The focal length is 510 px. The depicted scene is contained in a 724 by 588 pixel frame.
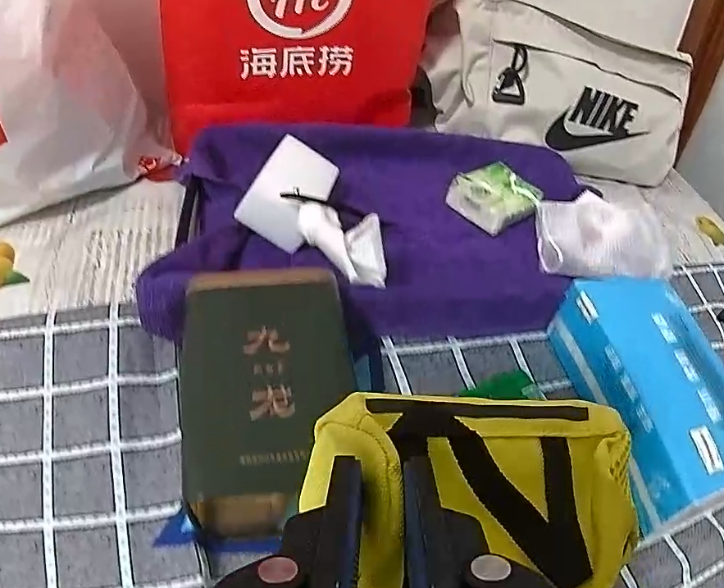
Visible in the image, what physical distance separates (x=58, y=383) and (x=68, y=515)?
79mm

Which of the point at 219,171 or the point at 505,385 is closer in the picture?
the point at 505,385

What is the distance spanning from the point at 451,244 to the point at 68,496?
12.24 inches

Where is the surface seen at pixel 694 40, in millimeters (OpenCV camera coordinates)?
(500, -407, 580)

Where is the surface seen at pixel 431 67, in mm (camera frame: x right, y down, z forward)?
(67, -226, 463)

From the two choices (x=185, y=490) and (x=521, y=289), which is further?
(x=521, y=289)

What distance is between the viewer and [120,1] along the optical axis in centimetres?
40.5

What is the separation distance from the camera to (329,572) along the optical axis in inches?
2.85

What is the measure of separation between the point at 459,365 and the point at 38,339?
261 mm

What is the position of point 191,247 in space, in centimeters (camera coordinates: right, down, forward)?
(-10.2, -2.9, 28.9)

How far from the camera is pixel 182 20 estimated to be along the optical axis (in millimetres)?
350

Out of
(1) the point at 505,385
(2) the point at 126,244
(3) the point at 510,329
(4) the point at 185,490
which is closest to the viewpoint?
(4) the point at 185,490

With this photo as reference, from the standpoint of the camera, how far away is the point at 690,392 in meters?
0.237

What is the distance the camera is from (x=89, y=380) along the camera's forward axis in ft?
0.838

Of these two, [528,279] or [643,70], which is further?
[643,70]

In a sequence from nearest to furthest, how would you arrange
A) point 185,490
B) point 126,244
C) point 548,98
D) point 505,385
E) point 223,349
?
point 185,490, point 223,349, point 505,385, point 126,244, point 548,98

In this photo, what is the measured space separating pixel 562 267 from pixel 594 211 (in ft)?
0.230

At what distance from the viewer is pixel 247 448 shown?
7.38 inches

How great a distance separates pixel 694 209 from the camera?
0.527 m

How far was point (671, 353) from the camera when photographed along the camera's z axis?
25.5cm

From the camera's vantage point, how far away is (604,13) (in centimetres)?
55.6

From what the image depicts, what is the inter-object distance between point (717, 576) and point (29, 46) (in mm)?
544

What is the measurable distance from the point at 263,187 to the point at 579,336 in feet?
0.739
